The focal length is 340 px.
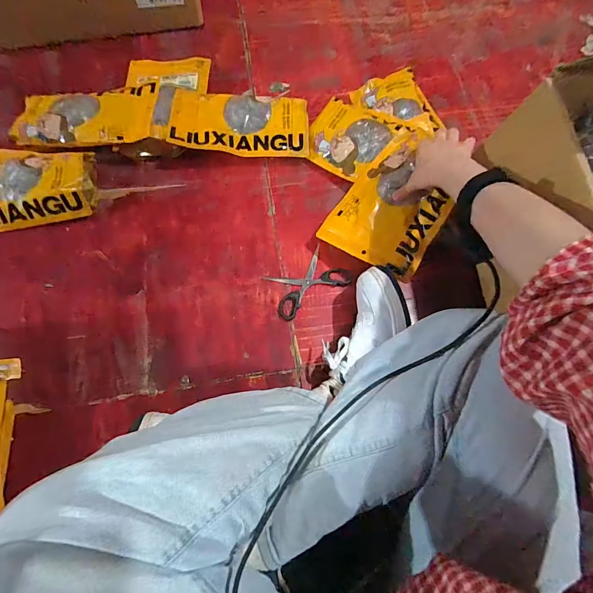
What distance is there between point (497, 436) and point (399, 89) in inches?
25.35

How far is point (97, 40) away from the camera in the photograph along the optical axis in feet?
2.399

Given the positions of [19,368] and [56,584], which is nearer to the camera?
[56,584]

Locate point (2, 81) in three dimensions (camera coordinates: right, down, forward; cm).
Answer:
(-61.2, -44.6, 71.3)

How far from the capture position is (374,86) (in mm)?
679

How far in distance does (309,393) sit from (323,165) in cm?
43.5

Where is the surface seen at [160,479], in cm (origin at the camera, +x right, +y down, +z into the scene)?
(-12.9, 17.4, 32.5)

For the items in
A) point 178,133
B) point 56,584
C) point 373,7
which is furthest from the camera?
point 373,7

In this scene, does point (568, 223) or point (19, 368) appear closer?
point (568, 223)

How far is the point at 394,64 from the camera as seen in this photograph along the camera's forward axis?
782 millimetres

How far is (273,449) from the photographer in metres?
0.384

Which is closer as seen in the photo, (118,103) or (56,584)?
(56,584)

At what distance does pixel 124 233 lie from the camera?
2.027 feet

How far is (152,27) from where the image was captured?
74.6 centimetres

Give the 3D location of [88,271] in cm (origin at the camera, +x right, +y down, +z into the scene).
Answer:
(-36.0, -4.3, 59.2)

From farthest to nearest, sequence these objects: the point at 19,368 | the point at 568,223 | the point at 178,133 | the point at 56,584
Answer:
the point at 178,133 > the point at 19,368 > the point at 568,223 > the point at 56,584

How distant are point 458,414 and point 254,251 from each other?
40.6cm

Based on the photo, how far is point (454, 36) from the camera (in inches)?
32.66

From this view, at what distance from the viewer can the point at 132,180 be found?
2.124 ft

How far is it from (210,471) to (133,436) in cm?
11.6

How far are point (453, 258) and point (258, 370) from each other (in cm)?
32.7

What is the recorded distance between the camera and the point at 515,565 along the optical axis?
0.320 meters

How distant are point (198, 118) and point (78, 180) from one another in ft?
0.793
